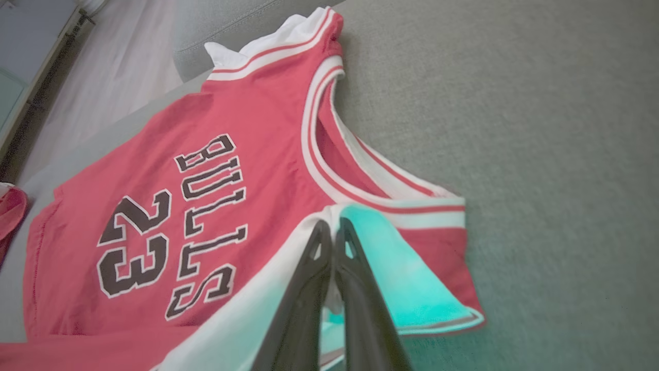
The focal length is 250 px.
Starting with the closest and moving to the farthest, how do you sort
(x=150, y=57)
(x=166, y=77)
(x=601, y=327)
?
(x=601, y=327) → (x=166, y=77) → (x=150, y=57)

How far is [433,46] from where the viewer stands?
19.5 cm

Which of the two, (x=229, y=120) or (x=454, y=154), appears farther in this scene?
(x=229, y=120)

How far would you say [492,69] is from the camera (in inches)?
6.69

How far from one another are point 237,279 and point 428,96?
0.182m

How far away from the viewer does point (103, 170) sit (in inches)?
11.34

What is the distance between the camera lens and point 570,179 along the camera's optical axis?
5.21 inches

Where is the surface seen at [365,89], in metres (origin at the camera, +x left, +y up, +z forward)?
(-0.028, 0.092, 0.200)

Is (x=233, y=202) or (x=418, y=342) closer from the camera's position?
(x=418, y=342)

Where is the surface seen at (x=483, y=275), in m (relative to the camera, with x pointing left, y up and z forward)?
(-0.081, -0.036, 0.132)

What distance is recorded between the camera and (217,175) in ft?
0.713

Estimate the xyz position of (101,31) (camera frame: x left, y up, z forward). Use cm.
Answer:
(189.9, 146.0, 200.4)

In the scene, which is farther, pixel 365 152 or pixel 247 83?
pixel 247 83

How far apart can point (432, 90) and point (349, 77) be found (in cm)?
7.0

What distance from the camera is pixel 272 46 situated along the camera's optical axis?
240 millimetres

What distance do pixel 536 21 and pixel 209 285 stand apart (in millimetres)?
297

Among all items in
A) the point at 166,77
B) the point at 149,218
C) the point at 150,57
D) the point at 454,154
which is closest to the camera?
the point at 454,154

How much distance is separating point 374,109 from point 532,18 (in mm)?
130

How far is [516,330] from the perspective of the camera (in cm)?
12.1

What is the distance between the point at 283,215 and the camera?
17.6cm

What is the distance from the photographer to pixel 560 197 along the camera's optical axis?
0.131 m

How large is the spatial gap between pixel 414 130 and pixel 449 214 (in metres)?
0.065

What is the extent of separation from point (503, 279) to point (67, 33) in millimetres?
3313
